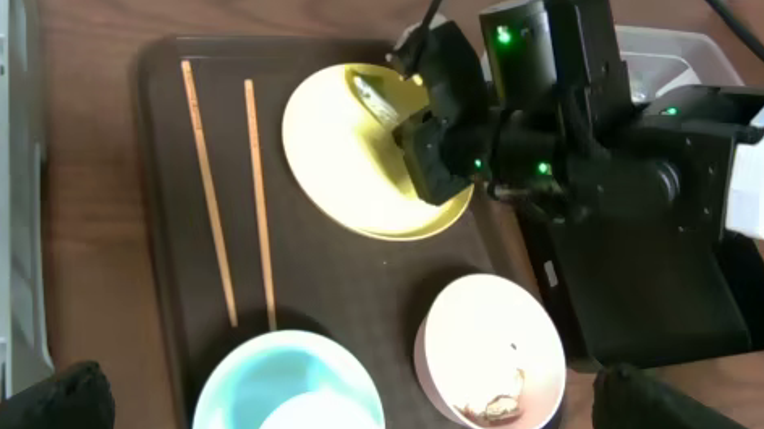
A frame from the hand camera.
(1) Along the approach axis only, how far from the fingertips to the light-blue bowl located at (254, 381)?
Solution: 0.178 m in the pointing direction.
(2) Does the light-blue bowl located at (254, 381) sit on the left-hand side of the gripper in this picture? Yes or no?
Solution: Yes.
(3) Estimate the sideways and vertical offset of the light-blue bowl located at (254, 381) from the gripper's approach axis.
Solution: It's 0.058 m to the left and 0.171 m down in the gripper's frame.
